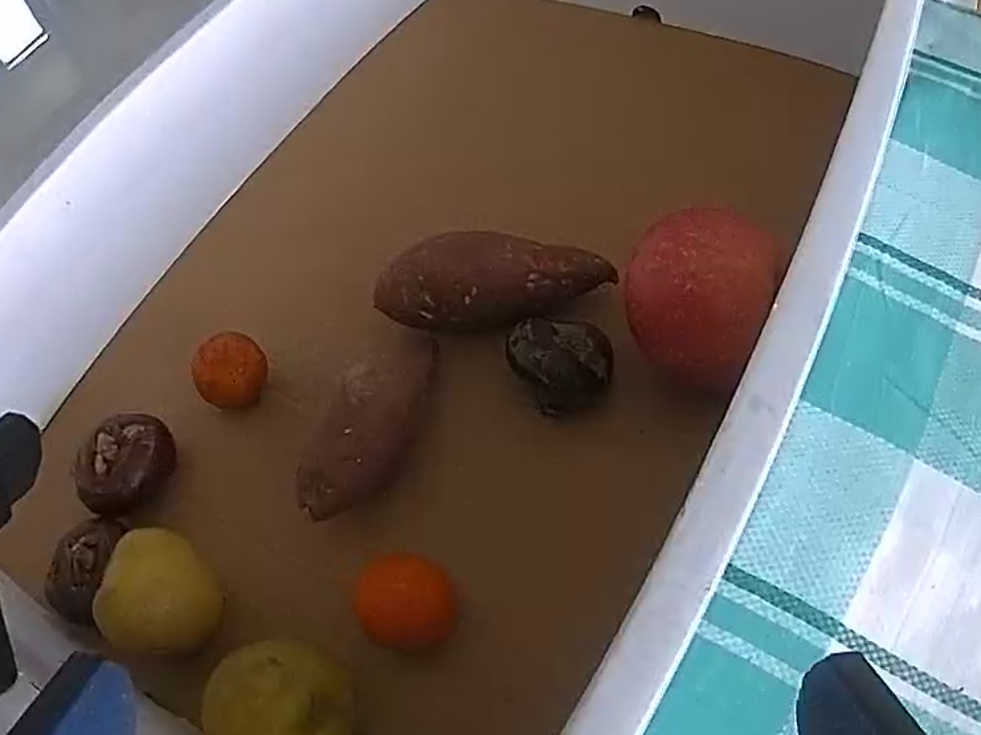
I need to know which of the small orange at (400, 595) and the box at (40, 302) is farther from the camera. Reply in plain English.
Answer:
Checking the small orange at (400, 595) against the box at (40, 302), the farther from the camera turns out to be the box.
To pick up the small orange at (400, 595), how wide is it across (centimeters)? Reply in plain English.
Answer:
The small orange at (400, 595) is approximately 3.5 cm in width.
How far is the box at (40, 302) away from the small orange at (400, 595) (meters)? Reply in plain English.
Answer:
The straight-line distance between the box at (40, 302) and the small orange at (400, 595) is 0.208 m.
